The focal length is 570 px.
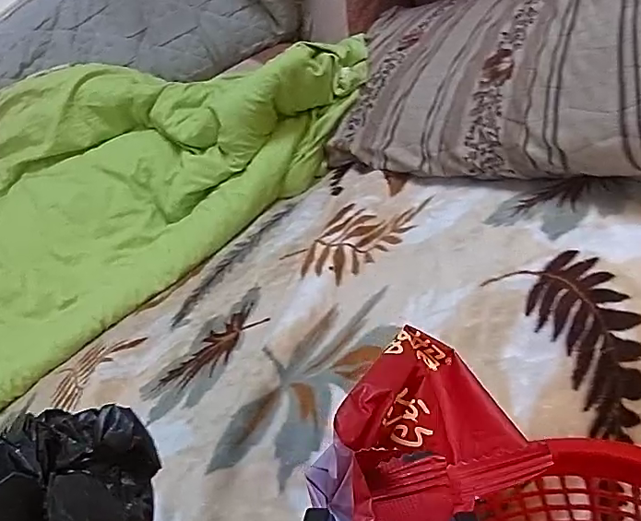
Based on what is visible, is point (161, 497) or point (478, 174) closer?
point (161, 497)

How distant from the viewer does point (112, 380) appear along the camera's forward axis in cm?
54.5

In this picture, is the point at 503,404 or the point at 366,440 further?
the point at 503,404

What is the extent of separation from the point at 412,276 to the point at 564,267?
0.122 meters

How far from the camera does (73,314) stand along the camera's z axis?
73.2 cm

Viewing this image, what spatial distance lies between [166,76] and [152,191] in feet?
0.882

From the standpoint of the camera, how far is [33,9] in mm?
902

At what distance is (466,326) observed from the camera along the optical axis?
340 millimetres

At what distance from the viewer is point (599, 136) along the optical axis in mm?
348

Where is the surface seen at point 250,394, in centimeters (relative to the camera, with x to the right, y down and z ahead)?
(-4.9, 9.1, 38.1)

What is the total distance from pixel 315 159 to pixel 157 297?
0.907ft

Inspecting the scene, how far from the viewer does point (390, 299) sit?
41.3 cm

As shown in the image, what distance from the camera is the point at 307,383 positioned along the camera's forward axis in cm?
37.5

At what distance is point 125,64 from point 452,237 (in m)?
0.761

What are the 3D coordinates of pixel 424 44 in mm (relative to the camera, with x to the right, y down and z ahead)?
(123, -280, 679)

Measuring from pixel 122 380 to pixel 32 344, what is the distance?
0.907 feet

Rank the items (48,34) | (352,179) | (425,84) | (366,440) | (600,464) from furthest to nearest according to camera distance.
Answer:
1. (48,34)
2. (352,179)
3. (425,84)
4. (600,464)
5. (366,440)

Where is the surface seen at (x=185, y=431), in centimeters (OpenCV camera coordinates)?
(-10.4, 12.5, 40.7)

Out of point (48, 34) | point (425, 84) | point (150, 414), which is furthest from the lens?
point (48, 34)

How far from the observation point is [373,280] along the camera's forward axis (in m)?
0.452

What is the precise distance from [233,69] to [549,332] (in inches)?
33.92

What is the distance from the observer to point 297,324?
17.17 inches
